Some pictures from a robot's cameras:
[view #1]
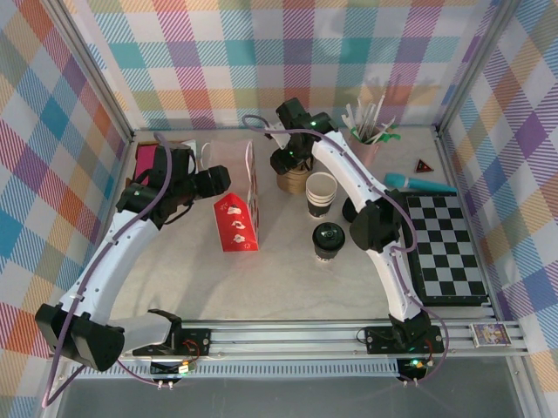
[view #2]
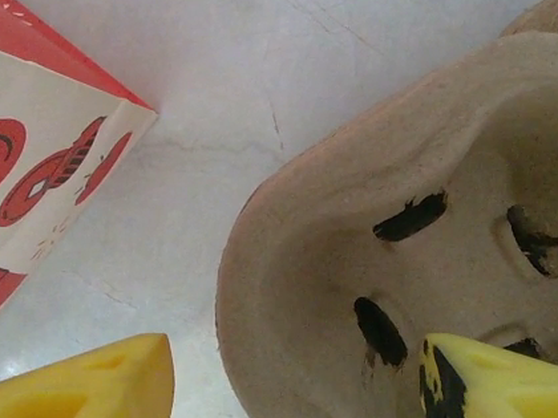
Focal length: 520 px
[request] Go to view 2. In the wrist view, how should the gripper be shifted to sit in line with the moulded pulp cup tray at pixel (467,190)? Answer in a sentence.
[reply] Aiming the tool tip at the moulded pulp cup tray at pixel (467,190) without moving forward requires 0.047 metres to the right and 0.003 metres up.
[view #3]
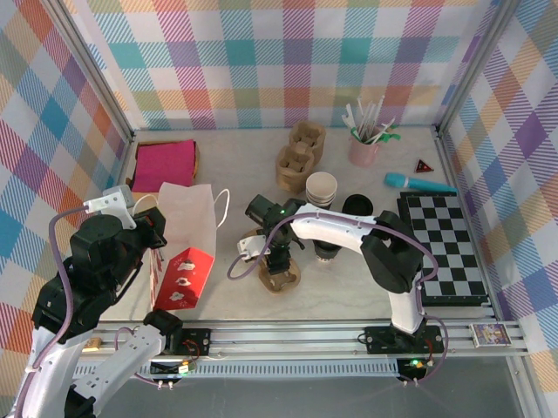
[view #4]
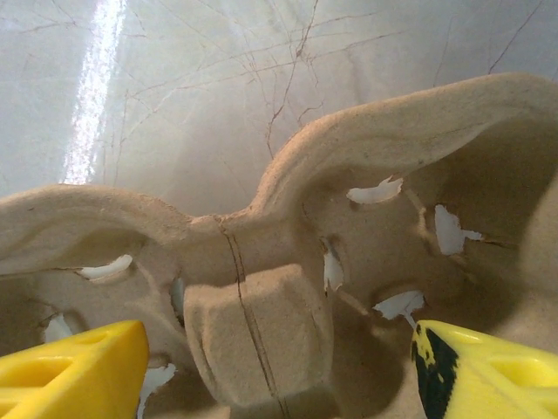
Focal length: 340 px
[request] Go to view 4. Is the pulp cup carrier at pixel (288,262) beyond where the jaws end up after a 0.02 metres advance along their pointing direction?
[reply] No.
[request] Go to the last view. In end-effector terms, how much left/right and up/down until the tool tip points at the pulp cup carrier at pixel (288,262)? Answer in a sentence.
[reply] To center the pulp cup carrier at pixel (288,262) on the tool axis, the gripper moves 0.002 metres to the right and 0.019 metres up.
